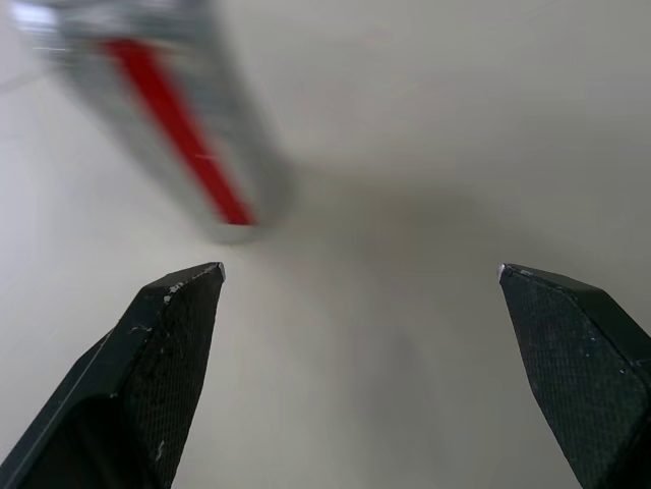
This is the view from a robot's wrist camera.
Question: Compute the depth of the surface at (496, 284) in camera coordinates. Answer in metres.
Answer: Roughly 0.119 metres.

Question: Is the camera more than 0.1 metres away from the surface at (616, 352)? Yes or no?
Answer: No.

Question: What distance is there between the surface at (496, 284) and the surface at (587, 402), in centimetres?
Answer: Roughly 5.2 centimetres.

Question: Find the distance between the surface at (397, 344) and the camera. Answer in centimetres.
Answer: Roughly 12.0 centimetres.

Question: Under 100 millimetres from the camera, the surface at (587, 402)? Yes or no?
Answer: Yes.

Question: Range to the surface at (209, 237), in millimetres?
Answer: Roughly 163 millimetres.

